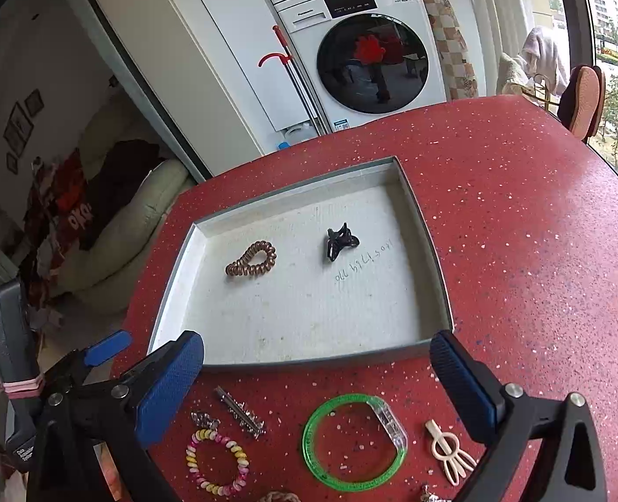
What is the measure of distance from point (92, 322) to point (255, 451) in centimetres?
169.3

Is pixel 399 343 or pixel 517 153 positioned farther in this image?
pixel 517 153

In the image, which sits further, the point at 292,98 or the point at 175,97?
the point at 292,98

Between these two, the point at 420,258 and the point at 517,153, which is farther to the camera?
the point at 517,153

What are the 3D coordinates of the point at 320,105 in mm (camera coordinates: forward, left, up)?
(1110, -50, 670)

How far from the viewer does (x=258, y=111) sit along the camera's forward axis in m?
1.13

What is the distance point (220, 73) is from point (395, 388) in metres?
1.05

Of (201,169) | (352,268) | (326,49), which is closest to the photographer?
(352,268)

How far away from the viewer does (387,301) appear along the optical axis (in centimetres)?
21.3

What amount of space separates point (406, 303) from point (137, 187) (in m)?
1.24

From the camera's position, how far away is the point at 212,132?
0.94m

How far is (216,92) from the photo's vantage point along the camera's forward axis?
81.5 centimetres

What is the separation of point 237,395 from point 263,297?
10.2cm

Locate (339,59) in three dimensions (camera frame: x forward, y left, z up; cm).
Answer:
(93.5, -12.5, 81.9)

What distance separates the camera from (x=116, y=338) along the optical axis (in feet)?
0.67

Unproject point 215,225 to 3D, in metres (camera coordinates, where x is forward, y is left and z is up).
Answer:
(0.367, 0.134, 0.037)

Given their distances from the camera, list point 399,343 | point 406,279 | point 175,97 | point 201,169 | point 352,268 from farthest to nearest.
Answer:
point 201,169, point 175,97, point 352,268, point 406,279, point 399,343

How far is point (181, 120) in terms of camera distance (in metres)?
0.90

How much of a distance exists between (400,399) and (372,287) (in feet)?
0.32

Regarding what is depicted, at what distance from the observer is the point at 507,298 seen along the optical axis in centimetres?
17.0

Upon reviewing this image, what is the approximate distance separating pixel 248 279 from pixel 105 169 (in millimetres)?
1304

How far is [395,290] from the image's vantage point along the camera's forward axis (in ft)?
0.71

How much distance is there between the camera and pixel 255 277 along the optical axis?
0.29m
